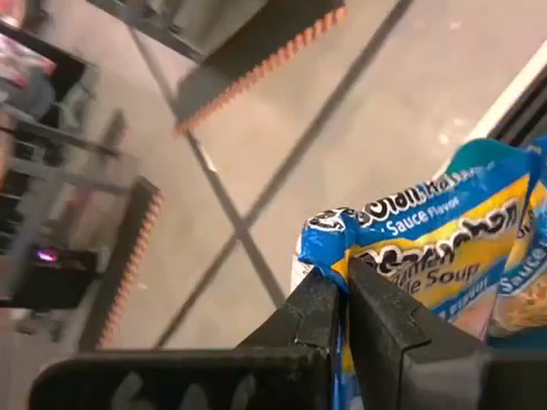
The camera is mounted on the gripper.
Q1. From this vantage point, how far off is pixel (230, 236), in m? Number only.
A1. 1.905

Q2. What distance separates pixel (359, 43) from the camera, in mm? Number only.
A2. 1557

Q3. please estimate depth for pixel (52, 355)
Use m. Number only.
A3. 3.274

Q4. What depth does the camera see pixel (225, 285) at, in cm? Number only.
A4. 185.8

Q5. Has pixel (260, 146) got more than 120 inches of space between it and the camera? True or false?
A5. False

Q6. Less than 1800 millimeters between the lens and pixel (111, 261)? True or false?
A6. False

